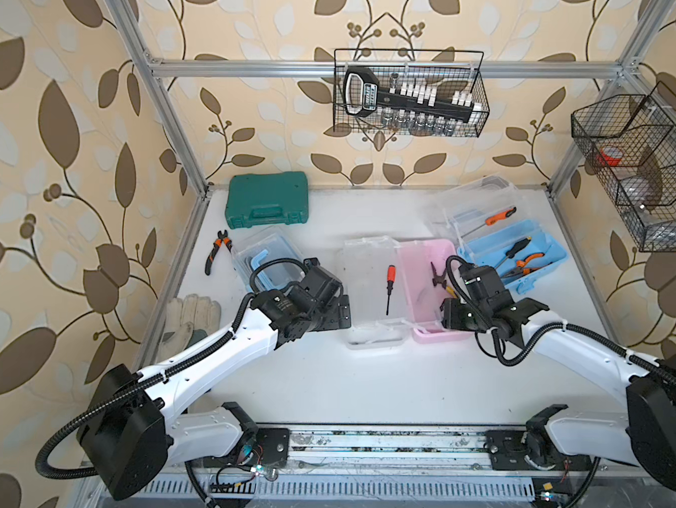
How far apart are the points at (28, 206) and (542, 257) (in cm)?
115.9
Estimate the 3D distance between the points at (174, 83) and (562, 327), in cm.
104.8
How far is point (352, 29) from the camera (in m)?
0.876
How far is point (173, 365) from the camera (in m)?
0.449
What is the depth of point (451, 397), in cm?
82.5
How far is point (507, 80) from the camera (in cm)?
96.9
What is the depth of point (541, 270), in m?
0.941
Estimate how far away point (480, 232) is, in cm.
101.9
